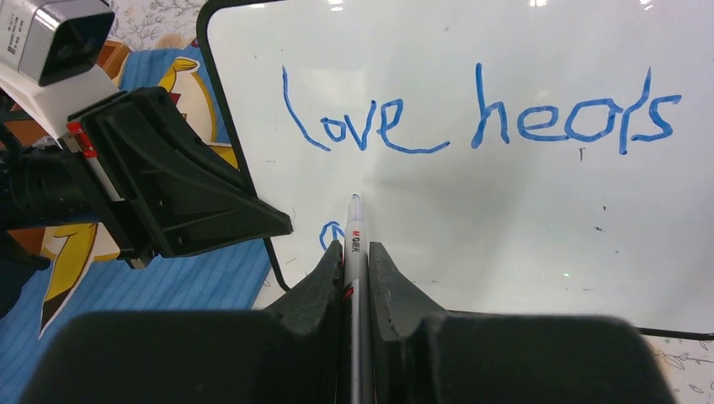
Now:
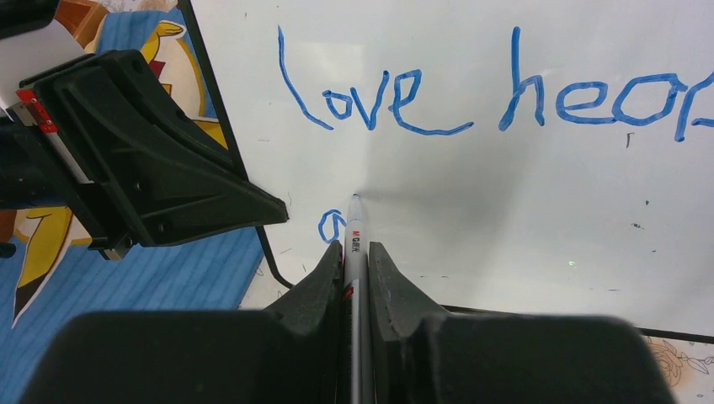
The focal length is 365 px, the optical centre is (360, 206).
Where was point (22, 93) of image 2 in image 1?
[71, 125]
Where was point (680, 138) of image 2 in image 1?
[624, 151]
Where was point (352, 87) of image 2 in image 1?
[345, 115]
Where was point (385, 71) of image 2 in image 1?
[372, 101]
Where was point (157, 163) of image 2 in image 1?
[178, 183]
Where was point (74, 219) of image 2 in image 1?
[99, 236]
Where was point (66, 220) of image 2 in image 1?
[90, 238]
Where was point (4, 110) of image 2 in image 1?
[55, 140]
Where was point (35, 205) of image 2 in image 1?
[70, 222]
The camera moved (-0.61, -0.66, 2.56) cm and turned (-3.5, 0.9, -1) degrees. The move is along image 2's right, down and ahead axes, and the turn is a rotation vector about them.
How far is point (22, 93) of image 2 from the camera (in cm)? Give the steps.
Same point in image 1: (71, 125)
Lens distortion: small
Corrected for the turn = (71, 125) rotated by (3.5, -0.9, 1) degrees = (58, 95)
Disparity in x = 58 - 22 = 36 px
Pixels from centre = 58 - 360 = -302 px
Depth = (focal length * move right - pixels from centre * move ahead) / disparity = (365 * (-0.61) - (-302) * 2.56) / 36 = (-222.65 - (-773.12)) / 36 = 550.47 / 36 = 15.3 cm
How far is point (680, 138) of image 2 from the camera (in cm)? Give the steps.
Same point in image 1: (624, 151)
Lens distortion: small
Corrected for the turn = (624, 151) rotated by (3.5, -0.9, 1) degrees = (619, 133)
Disparity in x = 619 - 680 = -61 px
Pixels from centre = 619 - 360 = 259 px
Depth = (focal length * move right - pixels from centre * move ahead) / disparity = (365 * (-0.61) - 259 * 2.56) / (-61) = (-222.65 - 663.04) / (-61) = -885.69 / (-61) = 14.5 cm
